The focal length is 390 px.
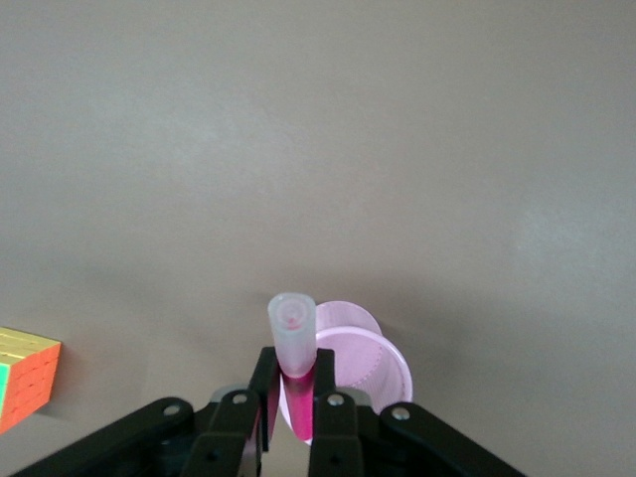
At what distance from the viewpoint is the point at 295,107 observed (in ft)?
1.116

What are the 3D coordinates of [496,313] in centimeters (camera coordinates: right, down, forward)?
(16.1, 6.5, 35.2)

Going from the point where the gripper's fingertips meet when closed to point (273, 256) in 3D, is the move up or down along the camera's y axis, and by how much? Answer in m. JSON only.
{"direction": "up", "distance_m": 0.049}

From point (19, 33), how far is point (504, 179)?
1.462 feet

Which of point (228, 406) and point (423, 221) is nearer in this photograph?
point (228, 406)

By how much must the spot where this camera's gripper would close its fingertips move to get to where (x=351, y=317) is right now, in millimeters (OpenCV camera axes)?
(35, -3, 142)

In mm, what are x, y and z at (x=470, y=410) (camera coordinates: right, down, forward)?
(140, 157, 358)

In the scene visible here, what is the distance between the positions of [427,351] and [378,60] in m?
0.266

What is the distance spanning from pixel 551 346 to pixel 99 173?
44.1cm

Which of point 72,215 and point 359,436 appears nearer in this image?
point 359,436

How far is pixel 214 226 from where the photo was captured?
34.6 cm

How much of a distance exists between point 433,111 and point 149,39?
10.17 inches

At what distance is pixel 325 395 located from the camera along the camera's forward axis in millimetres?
122

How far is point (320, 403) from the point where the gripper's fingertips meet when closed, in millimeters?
50

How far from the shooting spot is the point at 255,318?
35.1cm

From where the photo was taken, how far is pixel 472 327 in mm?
353

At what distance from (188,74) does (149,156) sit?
3.17 inches

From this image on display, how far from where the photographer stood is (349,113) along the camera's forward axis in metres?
0.341

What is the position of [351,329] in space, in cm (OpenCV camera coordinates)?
(2.0, 5.7, 25.5)

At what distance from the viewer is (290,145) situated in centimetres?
34.2

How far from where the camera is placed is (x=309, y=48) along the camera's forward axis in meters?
0.337

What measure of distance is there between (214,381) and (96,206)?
0.191 meters

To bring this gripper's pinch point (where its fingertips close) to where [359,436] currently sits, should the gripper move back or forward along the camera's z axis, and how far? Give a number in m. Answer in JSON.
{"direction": "back", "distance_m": 0.059}

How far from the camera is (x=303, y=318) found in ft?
0.398

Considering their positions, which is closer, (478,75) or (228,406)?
(228,406)
